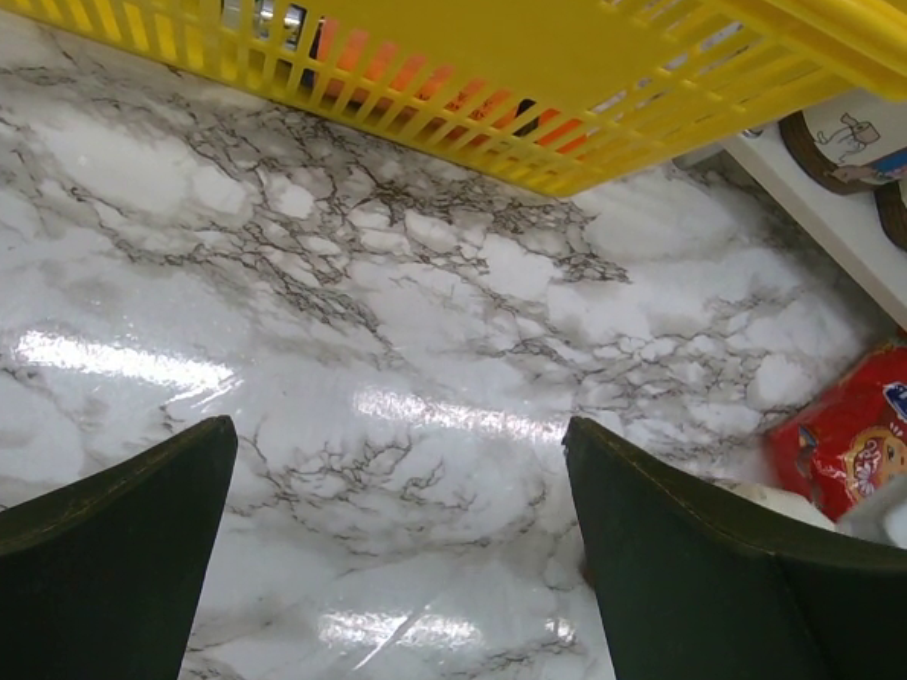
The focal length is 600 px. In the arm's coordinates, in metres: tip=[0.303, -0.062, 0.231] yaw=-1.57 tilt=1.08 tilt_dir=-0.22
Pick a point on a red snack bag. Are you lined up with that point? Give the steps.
Red snack bag: pixel (840, 449)
Going straight down, the gripper lands at: (276, 445)
Gap right in the image ~ 0.397 m
Gap up in the image ~ -0.003 m
Image right, in the arm's axes = (cos(yaw), sin(yaw)) = (cos(-1.57), sin(-1.57)) = (0.001, -1.000)
Image up, in the arm's axes = (-sin(yaw), cos(yaw)) = (1.000, 0.001)
Move = gap right * image right + gap up * image up = 0.397 * (0.001, -1.000) + (-0.003) * (1.000, 0.001) = (-0.003, -0.397) m
Goal = tip + move = (0.303, -0.062) + (-0.003, -0.397) = (0.300, -0.459) m
Distance to move = sqrt((-0.003)**2 + (-0.397)**2) = 0.397 m
Lined up (within 0.02 m)? 0.397 >= 0.02, so no
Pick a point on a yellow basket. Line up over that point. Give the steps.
Yellow basket: pixel (557, 89)
Going straight down, the gripper lands at: (276, 445)
Gap right in the image ~ 0.110 m
Gap up in the image ~ 0.171 m
Image right, in the arm's axes = (cos(yaw), sin(yaw)) = (cos(-1.57), sin(-1.57)) = (0.001, -1.000)
Image up, in the arm's axes = (-sin(yaw), cos(yaw)) = (1.000, 0.001)
Move = gap right * image right + gap up * image up = 0.110 * (0.001, -1.000) + 0.171 * (1.000, 0.001) = (0.171, -0.110) m
Goal = tip + move = (0.303, -0.062) + (0.171, -0.110) = (0.474, -0.172) m
Distance to move = sqrt(0.171**2 + (-0.110)**2) = 0.203 m
Lined up before the move (within 0.02 m)? 0.203 >= 0.02, so no
